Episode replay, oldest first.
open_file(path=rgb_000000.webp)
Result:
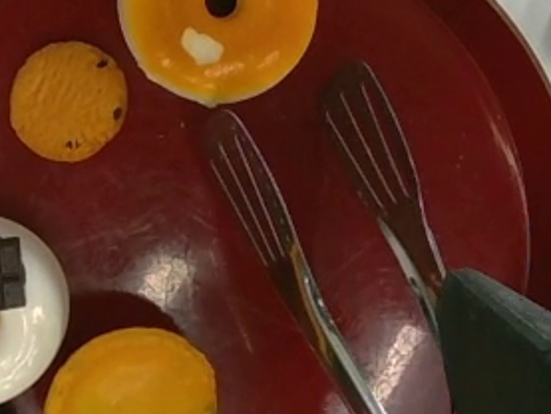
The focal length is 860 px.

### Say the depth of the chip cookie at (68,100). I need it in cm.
roughly 29.8 cm

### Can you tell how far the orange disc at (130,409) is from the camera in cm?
roughly 30.5 cm

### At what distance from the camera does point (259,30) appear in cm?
roughly 29.4 cm

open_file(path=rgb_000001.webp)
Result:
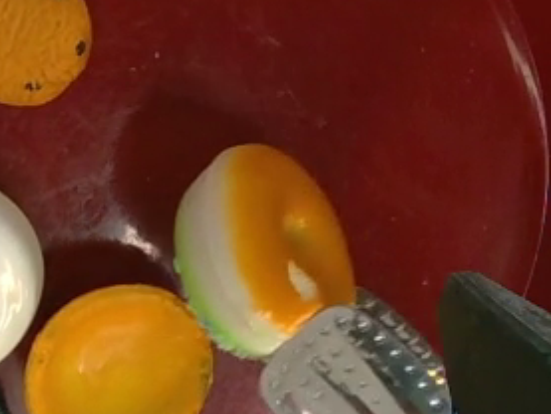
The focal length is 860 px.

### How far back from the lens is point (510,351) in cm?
roughly 12.0 cm

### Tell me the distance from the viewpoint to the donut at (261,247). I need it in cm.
roughly 25.2 cm

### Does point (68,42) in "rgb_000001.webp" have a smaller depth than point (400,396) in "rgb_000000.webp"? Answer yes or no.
yes

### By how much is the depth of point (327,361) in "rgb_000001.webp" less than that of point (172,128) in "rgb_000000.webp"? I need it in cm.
8.0 cm

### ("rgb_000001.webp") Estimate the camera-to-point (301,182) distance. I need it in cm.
roughly 27.1 cm

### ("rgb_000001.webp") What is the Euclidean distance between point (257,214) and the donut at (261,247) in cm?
roughly 1.0 cm

